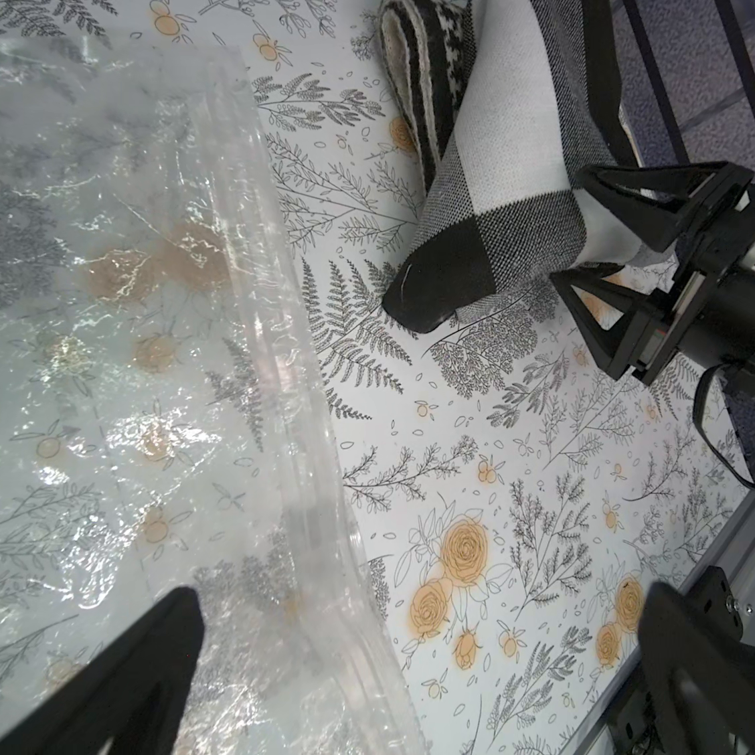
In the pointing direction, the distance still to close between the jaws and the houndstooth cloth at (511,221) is 21.5 cm.
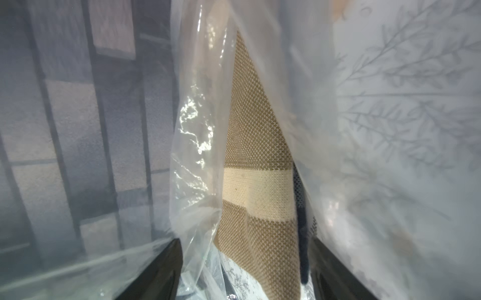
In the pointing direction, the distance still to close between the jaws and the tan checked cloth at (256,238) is 1.7 cm.
